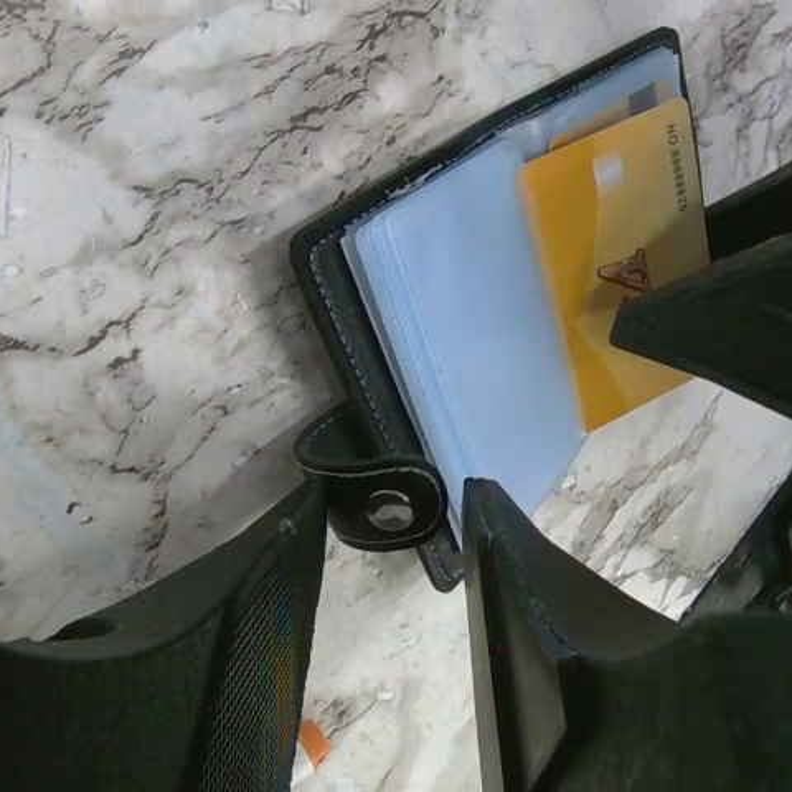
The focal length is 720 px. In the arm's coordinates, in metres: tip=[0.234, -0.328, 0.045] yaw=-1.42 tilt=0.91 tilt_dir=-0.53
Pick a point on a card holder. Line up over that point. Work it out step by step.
Card holder: pixel (395, 512)
Going straight down, the gripper lands at: (394, 493)
Error right in the image ≈ -0.001 m
Error up in the image ≈ -0.004 m
Image right, in the arm's axes = (cos(yaw), sin(yaw)) = (cos(-1.42), sin(-1.42)) = (0.150, -0.989)
Image up, in the arm's axes = (-sin(yaw), cos(yaw)) = (0.989, 0.150)
Move = error right * image right + error up * image up = -0.001 * (0.150, -0.989) + (-0.004) * (0.989, 0.150) = (-0.004, 0.000) m
New position = tip + move = (0.234, -0.328) + (-0.004, 0.000) = (0.230, -0.328) m
Distance to move = sqrt((-0.004)^2 + 0.000^2) = 0.004 m
Already lined up (within 0.02 m)? 0.004 < 0.02, so yes
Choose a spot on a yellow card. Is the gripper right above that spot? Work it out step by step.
Yellow card: pixel (614, 198)
Going straight down, the gripper lands at: (394, 493)
Error right in the image ≈ 0.082 m
Error up in the image ≈ 0.063 m
Image right, in the arm's axes = (cos(yaw), sin(yaw)) = (cos(-1.42), sin(-1.42)) = (0.150, -0.989)
Image up, in the arm's axes = (-sin(yaw), cos(yaw)) = (0.989, 0.150)
Move = error right * image right + error up * image up = 0.082 * (0.150, -0.989) + 0.063 * (0.989, 0.150) = (0.075, -0.072) m
New position = tip + move = (0.234, -0.328) + (0.075, -0.072) = (0.309, -0.400) m
Distance to move = sqrt(0.075^2 + (-0.072)^2) = 0.104 m
Lined up (within 0.02 m)? 0.104 >= 0.02, so no
